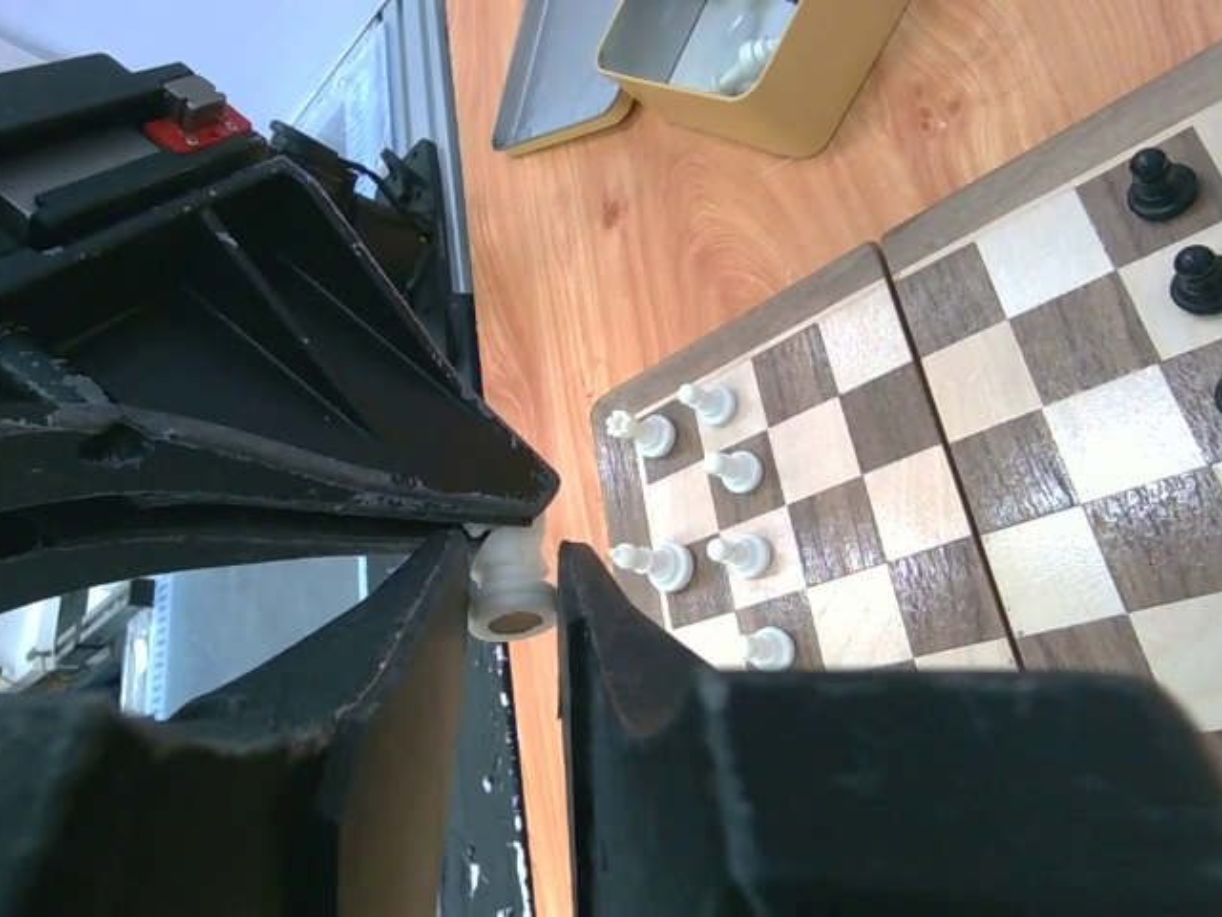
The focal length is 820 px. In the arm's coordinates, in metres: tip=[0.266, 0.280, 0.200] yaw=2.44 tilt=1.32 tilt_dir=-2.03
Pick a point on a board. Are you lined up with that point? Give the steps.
Board: at (1150, 558)
Where the gripper would land if it went straight down: (511, 552)
Error right in the image ≈ 0.073 m
Error up in the image ≈ 0.012 m
Image right, in the arm's axes = (cos(yaw), sin(yaw)) = (cos(2.44), sin(2.44)) = (-0.764, 0.645)
Image up, in the arm's axes = (-sin(yaw), cos(yaw)) = (-0.645, -0.764)
Move = error right · image right + error up · image up = 0.073 · (-0.764, 0.645) + 0.012 · (-0.645, -0.764) = (-0.064, 0.038) m
New position = tip + move = (0.266, 0.280) + (-0.064, 0.038) = (0.202, 0.318) m
Distance to move = √((-0.064)² + 0.038²) = 0.074 m
Lined up (within 0.02 m)? 0.074 ≥ 0.02, so no
